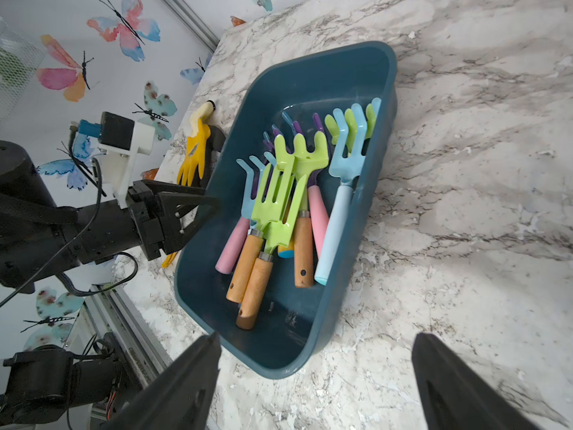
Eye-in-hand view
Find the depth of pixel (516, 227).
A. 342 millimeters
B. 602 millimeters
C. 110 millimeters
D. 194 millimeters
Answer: D
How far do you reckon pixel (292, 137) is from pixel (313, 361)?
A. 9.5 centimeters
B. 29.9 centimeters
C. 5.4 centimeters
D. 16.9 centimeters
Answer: B
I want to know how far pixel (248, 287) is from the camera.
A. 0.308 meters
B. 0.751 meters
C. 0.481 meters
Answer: A
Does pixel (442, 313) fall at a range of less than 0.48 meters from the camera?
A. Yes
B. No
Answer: A
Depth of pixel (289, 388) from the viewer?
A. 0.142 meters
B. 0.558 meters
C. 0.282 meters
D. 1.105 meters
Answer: C
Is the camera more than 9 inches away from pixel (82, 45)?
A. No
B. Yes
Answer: B
